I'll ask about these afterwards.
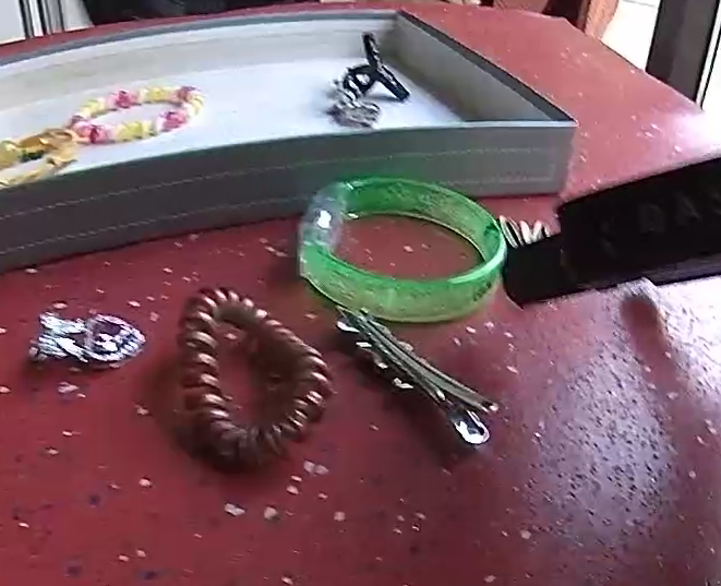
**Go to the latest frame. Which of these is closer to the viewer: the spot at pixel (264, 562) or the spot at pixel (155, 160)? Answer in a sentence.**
The closer one is the spot at pixel (264, 562).

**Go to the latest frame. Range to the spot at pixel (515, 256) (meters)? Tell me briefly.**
0.205 meters, roughly.

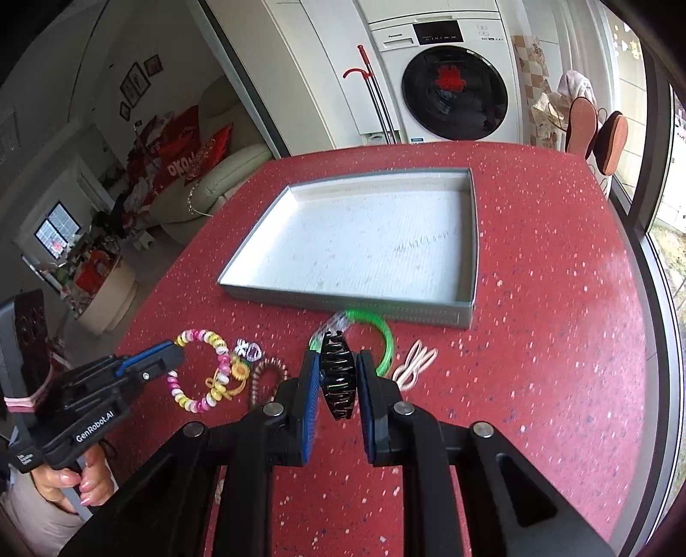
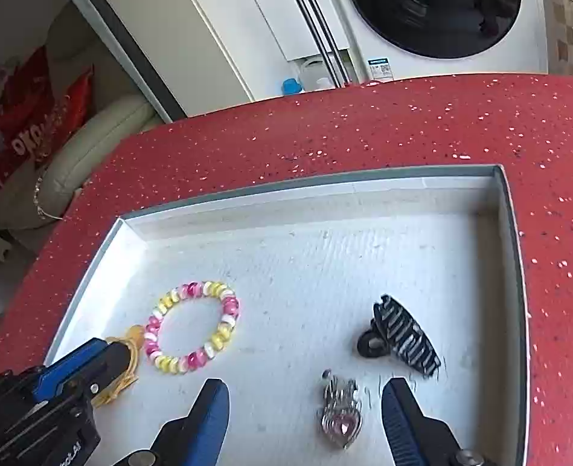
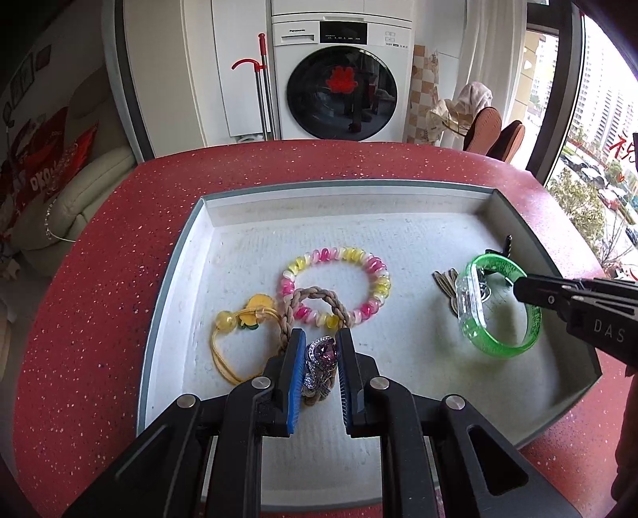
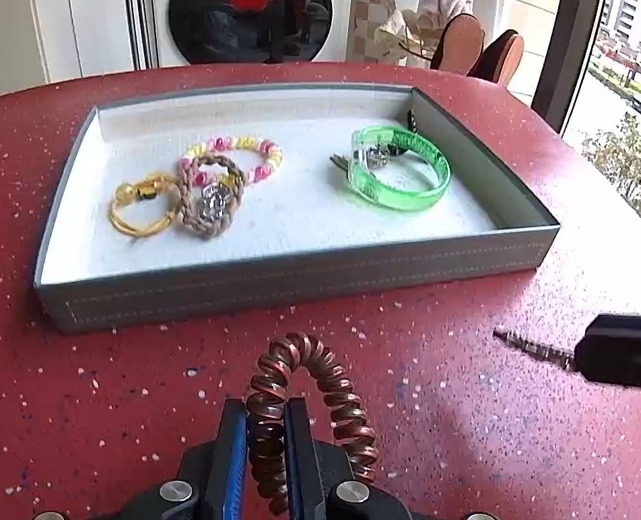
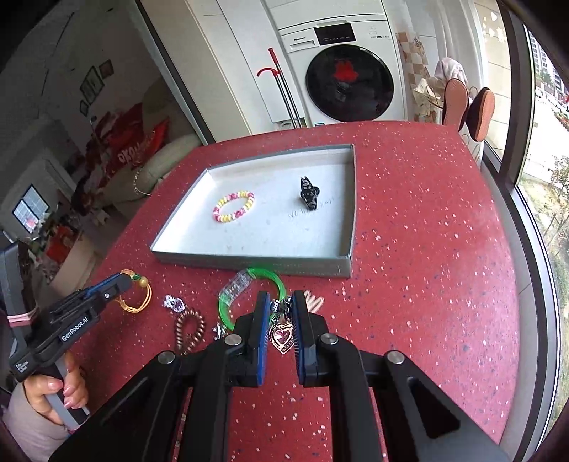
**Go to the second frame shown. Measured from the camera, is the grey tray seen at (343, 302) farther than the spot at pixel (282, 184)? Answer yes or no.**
No.

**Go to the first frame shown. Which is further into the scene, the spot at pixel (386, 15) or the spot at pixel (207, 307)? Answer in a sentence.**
My answer is the spot at pixel (386, 15).

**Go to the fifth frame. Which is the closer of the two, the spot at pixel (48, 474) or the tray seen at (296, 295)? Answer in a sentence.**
That's the spot at pixel (48, 474).

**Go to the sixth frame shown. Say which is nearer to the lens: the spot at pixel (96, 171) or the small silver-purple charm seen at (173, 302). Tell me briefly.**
Should be the small silver-purple charm seen at (173, 302).

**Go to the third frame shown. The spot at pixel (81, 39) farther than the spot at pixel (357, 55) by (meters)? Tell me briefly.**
by 0.199 meters

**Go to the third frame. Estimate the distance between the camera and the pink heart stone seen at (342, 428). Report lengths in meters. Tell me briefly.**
Depth: 0.143 meters.

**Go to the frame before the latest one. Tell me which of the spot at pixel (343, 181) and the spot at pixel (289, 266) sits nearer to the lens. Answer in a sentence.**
I'd say the spot at pixel (289, 266).

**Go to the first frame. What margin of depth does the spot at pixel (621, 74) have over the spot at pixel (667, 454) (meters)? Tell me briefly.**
By about 0.316 meters.

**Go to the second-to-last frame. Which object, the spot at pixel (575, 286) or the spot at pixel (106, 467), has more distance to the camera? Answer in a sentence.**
The farther one is the spot at pixel (575, 286).

